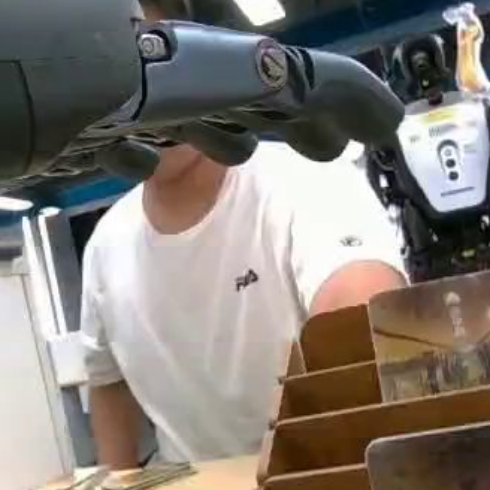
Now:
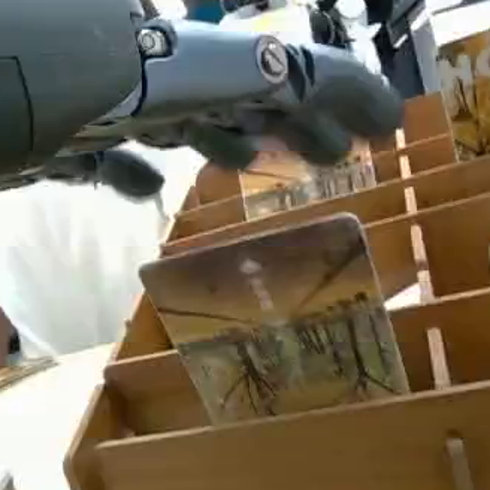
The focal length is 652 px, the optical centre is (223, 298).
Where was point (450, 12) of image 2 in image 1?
out of view
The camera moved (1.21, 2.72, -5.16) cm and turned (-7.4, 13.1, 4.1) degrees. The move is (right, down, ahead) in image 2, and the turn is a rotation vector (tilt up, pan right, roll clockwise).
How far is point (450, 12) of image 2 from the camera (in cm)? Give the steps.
Match in image 1: out of view, so can't triangulate
Depth ≈ 651.9 cm
